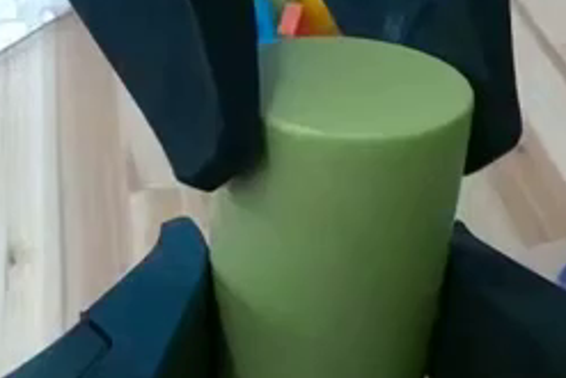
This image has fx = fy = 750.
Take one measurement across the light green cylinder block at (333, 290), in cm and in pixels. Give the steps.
Physical size ≈ 2.7 cm
Opposite edges: (213, 268), (436, 309)
Size in the image = √((436 - 213)² + (309 - 268)²) = 227 px
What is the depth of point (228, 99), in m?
0.07
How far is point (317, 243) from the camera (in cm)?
7.9
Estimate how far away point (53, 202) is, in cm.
37.6
